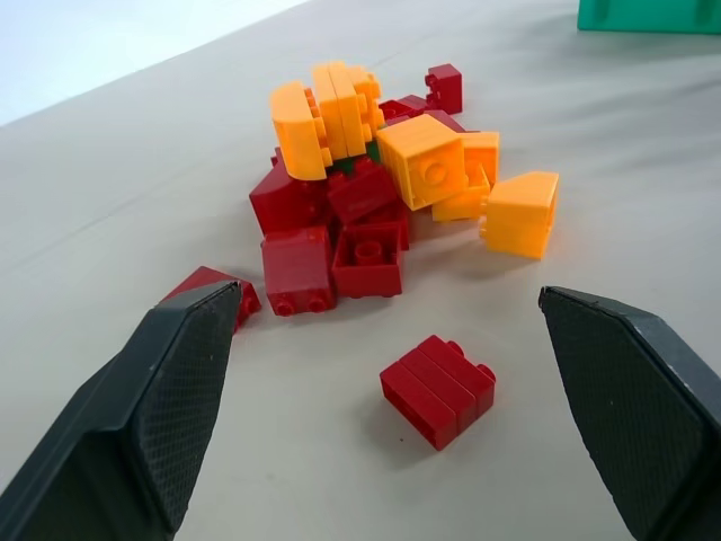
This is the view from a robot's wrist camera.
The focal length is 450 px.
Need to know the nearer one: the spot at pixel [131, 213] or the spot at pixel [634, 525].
spot at pixel [634, 525]
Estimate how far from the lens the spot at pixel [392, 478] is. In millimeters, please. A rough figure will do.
137
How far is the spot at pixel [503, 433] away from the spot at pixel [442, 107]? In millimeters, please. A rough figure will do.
238
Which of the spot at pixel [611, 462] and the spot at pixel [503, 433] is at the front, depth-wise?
spot at pixel [611, 462]
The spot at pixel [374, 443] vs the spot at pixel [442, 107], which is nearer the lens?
spot at pixel [374, 443]
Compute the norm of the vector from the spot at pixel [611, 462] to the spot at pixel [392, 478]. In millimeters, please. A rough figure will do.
77
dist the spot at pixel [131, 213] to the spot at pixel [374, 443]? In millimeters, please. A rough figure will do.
252
